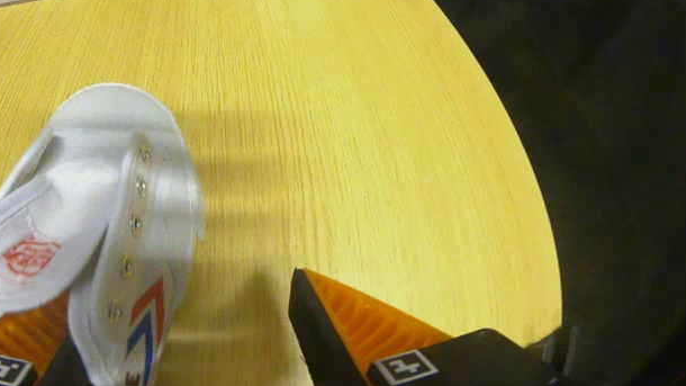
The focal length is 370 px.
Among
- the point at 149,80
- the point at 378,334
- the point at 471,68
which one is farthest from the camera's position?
the point at 471,68

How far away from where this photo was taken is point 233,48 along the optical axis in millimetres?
248

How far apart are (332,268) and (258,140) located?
0.099 meters

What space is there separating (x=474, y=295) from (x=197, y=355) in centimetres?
16.9

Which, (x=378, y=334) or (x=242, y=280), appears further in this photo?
(x=242, y=280)

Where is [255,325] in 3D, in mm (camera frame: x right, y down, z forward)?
(-38, 78, 175)

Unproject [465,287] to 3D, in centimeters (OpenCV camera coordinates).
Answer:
(8.4, 7.1, 22.6)

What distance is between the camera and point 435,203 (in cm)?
24.5

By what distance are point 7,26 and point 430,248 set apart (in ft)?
1.264

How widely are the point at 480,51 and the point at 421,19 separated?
437 mm

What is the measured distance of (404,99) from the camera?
280 millimetres

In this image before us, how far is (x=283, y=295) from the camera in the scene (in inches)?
7.33

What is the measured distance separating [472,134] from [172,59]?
244 mm

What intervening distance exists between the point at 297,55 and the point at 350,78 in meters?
0.046

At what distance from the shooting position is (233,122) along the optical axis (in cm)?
22.0

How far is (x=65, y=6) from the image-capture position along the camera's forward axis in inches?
8.30

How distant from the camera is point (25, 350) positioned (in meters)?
0.066

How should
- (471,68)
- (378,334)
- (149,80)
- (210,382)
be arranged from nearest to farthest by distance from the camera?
(378,334) → (210,382) → (149,80) → (471,68)

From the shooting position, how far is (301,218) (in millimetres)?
208

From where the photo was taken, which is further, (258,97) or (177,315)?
(258,97)

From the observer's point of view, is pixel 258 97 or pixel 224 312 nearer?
pixel 224 312

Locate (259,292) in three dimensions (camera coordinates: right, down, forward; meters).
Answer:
(-0.039, 0.059, 0.182)

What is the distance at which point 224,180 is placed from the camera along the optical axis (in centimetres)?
20.0
